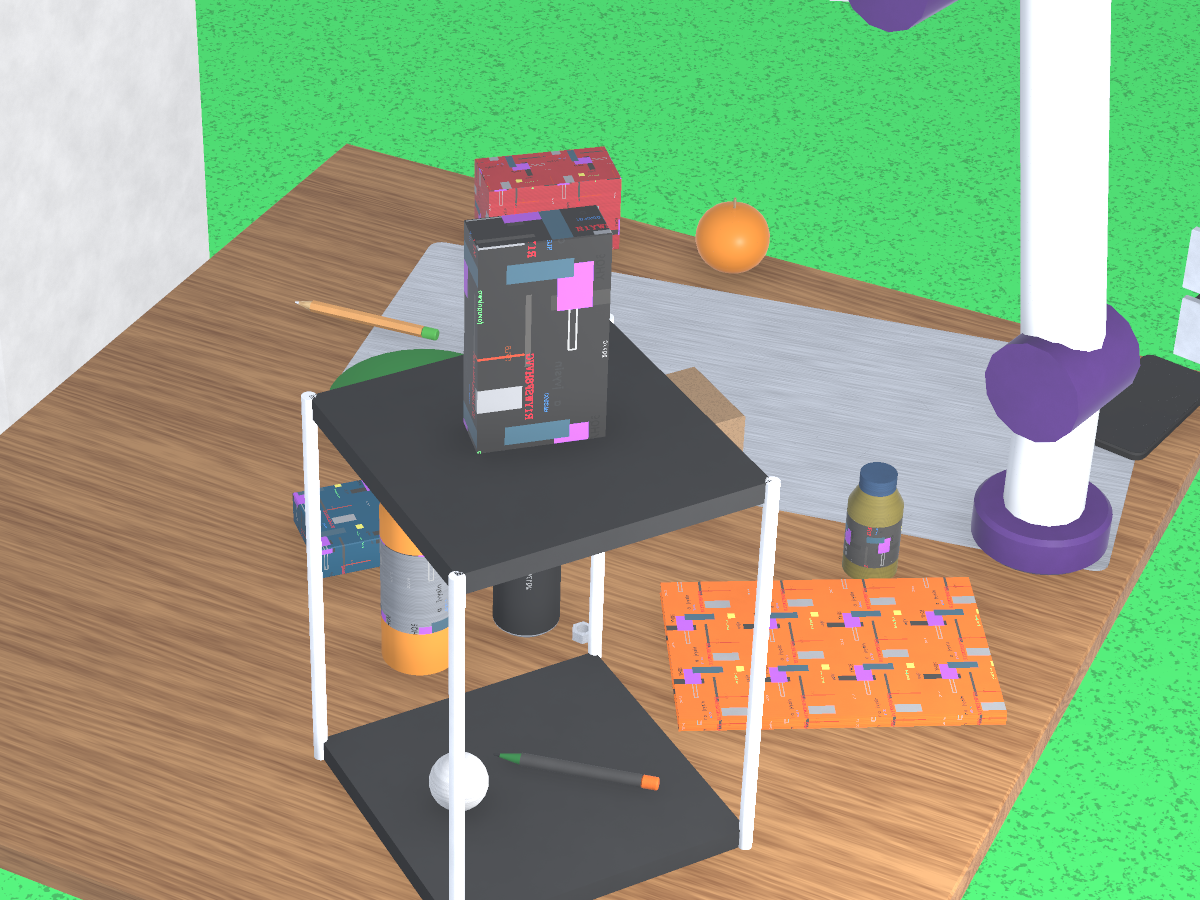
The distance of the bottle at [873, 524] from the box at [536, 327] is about 0.53 meters.
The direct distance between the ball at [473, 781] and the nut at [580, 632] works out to 0.24 meters.
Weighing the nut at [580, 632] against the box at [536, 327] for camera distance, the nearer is the box.
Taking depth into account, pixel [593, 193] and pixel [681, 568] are 0.51 meters apart.
